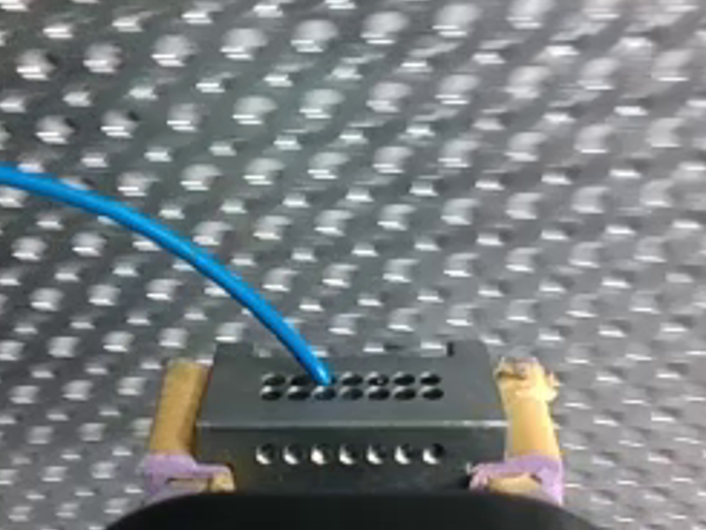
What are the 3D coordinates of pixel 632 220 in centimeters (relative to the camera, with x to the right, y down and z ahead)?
(8.7, -1.4, 27.1)

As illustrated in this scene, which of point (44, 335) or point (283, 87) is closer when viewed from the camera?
point (283, 87)

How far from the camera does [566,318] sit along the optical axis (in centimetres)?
29.1

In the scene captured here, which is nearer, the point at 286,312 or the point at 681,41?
the point at 681,41

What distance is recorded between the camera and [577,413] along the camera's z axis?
314 millimetres

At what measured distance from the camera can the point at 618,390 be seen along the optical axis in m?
0.307

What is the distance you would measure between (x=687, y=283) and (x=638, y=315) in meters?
0.019

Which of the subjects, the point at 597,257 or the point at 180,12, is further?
the point at 597,257

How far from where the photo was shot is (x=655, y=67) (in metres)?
0.245

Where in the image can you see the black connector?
(341,416)

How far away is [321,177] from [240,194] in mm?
26

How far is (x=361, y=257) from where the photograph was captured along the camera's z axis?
28.1 centimetres

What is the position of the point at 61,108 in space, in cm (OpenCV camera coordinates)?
(-8.6, -4.6, 25.7)

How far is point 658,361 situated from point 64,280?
203mm

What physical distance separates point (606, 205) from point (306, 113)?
0.317 feet

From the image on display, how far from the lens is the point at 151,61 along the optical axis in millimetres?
248

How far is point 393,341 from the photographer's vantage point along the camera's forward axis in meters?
0.299

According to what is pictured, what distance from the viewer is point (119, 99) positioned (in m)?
0.255
